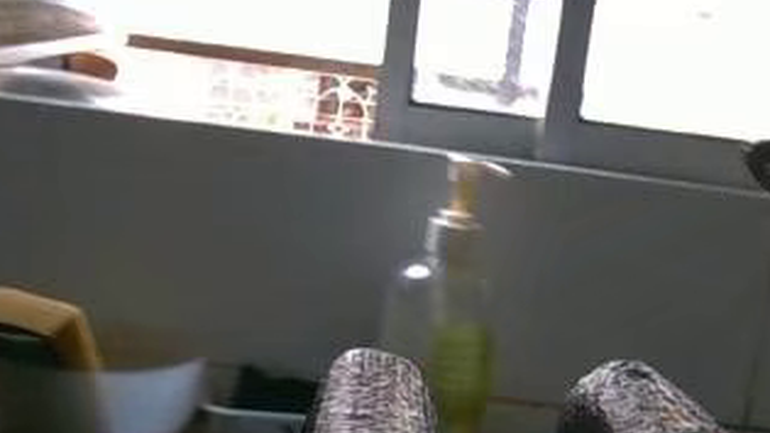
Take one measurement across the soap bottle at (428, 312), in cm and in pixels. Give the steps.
Actual span ~ 6.4 cm
Opposite edges: (383, 309), (488, 318)
Span in pixels = sqrt((488 - 383)**2 + (318 - 309)**2) = 105 px
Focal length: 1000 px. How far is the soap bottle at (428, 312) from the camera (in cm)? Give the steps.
Distance from the camera = focal length * actual span / span in pixels = 1000 * 6.4 / 105 = 61.0 cm
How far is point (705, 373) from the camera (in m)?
0.676
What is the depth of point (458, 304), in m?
0.595
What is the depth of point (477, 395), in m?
0.600
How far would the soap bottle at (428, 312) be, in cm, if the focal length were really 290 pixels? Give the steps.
Distance from the camera = focal length * actual span / span in pixels = 290 * 6.4 / 105 = 17.7 cm
